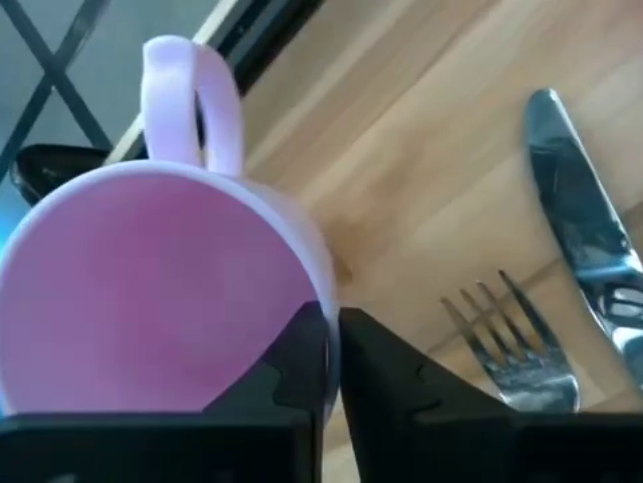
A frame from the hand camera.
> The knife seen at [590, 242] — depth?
Roughly 6.1 inches.
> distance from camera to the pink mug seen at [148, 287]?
Roughly 5.2 inches.
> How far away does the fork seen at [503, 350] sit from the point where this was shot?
Roughly 6.7 inches.
